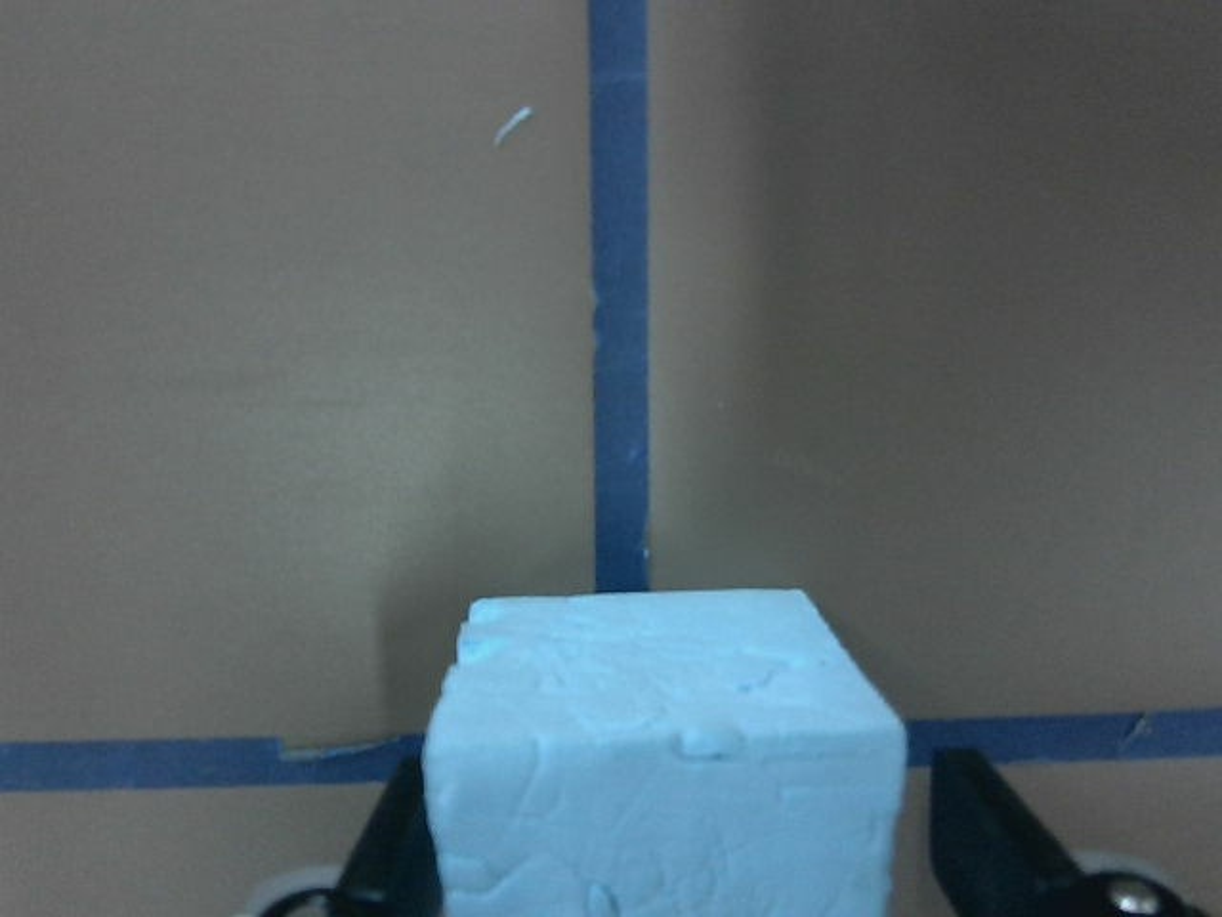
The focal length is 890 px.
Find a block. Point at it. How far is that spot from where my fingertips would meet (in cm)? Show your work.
Where the fingertips would meet: pixel (684, 779), depth ~ 16.0 cm
Block: pixel (659, 755), depth ~ 10.8 cm
Forward = object depth - fingertip depth = 10.8 - 16.0 = -5.2 cm
Right of the fingertips ~ -0.7 cm
Down from the fingertips ~ -2.2 cm
Total distance = sqrt(forward**2 + right**2 + down**2) = sqrt((-5.2)**2 + (-0.7)**2 + (-2.2)**2) = 5.7 cm
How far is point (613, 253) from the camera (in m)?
0.16
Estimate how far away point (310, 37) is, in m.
0.15
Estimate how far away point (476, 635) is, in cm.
14.4
